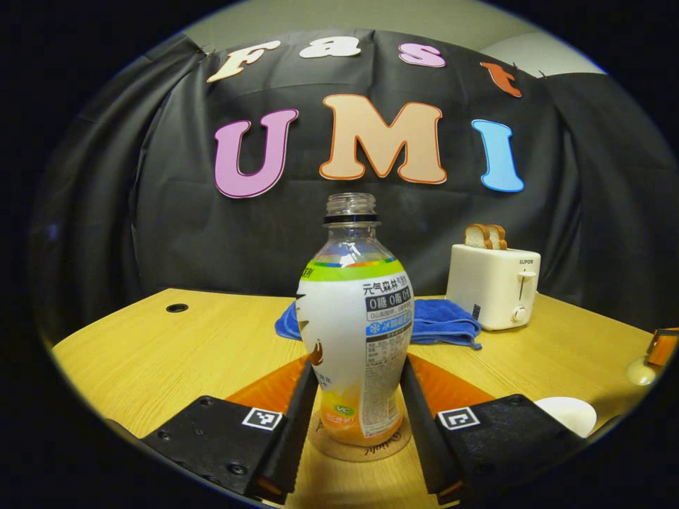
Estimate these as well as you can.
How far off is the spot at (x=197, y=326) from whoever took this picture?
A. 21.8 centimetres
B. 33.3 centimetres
B.
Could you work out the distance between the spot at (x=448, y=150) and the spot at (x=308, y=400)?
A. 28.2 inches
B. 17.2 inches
A.
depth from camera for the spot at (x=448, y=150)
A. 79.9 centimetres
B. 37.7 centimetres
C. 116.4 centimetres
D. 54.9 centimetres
D.
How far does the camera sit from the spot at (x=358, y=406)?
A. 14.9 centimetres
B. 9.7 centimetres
B.
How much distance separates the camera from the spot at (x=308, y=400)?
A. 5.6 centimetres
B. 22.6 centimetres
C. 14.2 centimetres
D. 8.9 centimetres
D.
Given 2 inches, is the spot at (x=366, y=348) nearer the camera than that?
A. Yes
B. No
B.
